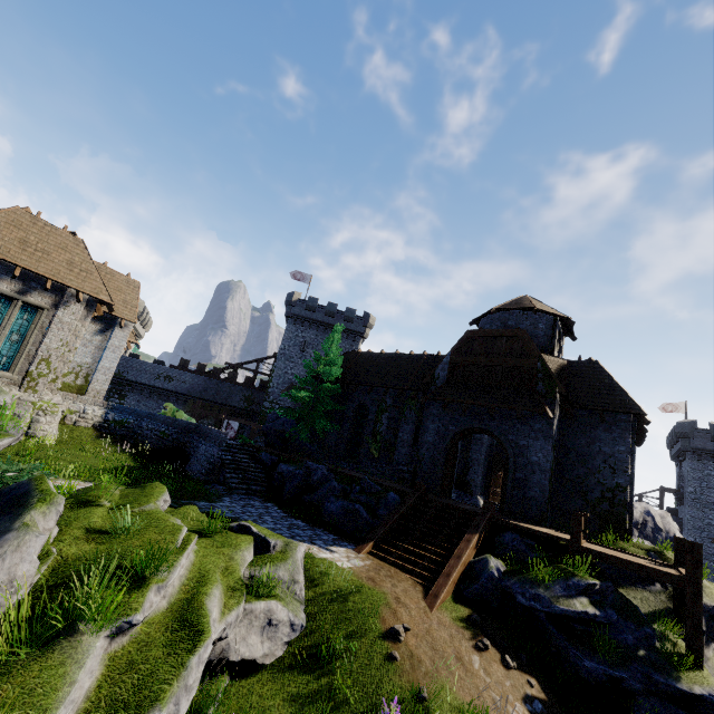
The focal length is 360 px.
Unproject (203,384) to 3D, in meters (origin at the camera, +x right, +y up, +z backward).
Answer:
(-18.75, -3.34, -43.62)

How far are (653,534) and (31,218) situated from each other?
38.5m

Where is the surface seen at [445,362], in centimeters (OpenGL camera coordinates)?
(499, -28, -2009)

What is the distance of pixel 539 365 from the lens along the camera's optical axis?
17.3 metres

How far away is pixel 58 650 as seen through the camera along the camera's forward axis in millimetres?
4777

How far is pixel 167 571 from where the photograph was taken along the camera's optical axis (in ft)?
20.4

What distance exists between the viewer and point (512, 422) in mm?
17125

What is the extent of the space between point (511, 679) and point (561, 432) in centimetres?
1249

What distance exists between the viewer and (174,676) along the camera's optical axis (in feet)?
16.8

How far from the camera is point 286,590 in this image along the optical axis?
862 cm

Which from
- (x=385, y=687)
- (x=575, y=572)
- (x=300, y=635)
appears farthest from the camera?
(x=575, y=572)

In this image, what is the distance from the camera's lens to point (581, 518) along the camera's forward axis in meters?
12.3

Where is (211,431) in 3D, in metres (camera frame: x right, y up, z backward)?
(-8.24, -4.20, -20.20)

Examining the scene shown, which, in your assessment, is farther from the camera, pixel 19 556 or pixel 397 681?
pixel 397 681

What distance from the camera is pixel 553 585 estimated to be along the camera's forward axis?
10.6 meters

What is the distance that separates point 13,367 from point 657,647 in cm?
2730

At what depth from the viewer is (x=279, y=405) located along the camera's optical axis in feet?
142

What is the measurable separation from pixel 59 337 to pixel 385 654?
20.6 m

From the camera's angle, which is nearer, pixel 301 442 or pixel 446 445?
pixel 446 445

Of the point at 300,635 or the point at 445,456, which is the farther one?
the point at 445,456

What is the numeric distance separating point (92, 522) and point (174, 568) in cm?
225

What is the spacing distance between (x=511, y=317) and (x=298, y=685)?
20601 mm

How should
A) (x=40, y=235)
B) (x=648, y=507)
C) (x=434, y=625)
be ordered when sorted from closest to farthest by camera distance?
(x=434, y=625) → (x=40, y=235) → (x=648, y=507)
